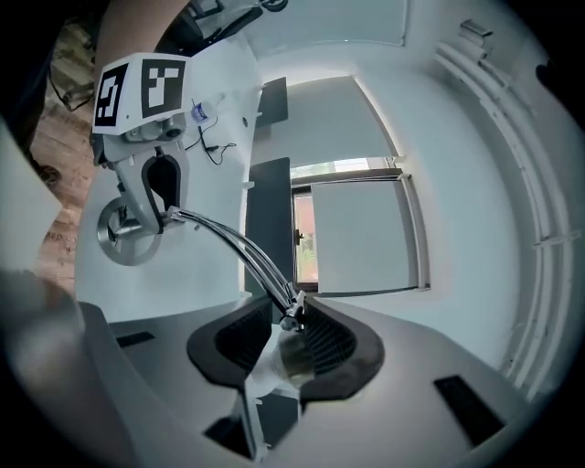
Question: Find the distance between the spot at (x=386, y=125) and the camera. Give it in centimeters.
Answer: About 78.6 centimeters

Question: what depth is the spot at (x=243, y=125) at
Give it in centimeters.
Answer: About 69.4 centimeters

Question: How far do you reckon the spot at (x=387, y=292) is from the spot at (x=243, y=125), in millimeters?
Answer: About 1315 millimeters

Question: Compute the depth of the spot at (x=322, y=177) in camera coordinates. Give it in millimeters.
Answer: About 904 millimeters

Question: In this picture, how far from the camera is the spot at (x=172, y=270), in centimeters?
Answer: About 30.7 centimeters

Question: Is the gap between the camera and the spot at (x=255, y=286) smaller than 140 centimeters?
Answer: Yes

